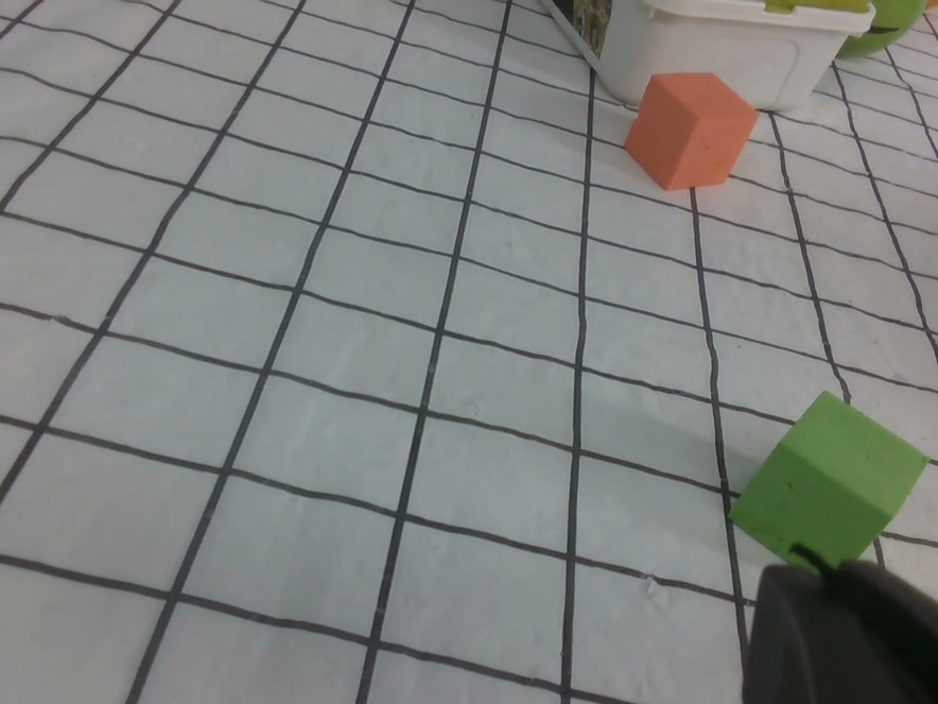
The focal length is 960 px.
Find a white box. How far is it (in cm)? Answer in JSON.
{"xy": [708, 49], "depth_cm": 42.6}
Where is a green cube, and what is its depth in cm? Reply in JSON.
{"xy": [828, 495], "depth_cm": 25.3}
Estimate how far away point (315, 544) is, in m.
0.238
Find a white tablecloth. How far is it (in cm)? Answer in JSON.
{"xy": [208, 320], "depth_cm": 28.4}
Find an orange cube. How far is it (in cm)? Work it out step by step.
Position in the image: (690, 131)
Edges: (661, 186), (716, 75)
Size in pixels = sqrt((716 - 661)**2 + (186 - 75)**2) = 124 px
Physical size ~ 5.2 cm
Depth = focal length * physical size / size in pixels = 960 * 5.2 / 124 = 40.3 cm
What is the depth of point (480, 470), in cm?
26.7
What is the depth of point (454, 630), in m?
0.230
